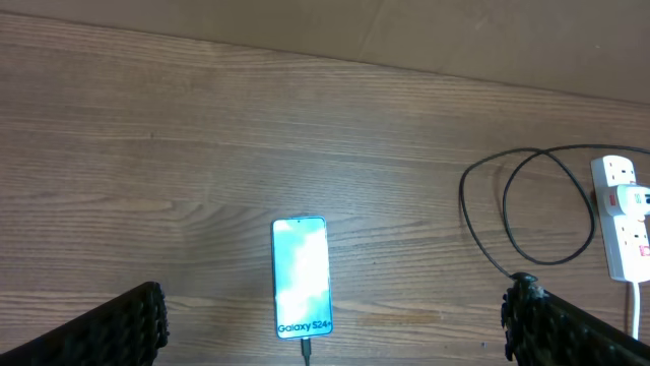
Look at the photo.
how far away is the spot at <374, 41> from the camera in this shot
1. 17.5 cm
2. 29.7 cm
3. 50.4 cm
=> 3
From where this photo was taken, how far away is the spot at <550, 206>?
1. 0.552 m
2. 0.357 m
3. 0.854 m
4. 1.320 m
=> 1
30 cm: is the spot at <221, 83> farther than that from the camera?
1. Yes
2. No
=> 1
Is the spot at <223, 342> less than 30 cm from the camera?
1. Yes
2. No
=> 2
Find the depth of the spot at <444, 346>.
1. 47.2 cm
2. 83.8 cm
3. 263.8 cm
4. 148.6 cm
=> 1
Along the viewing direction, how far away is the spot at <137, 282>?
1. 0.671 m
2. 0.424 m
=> 2
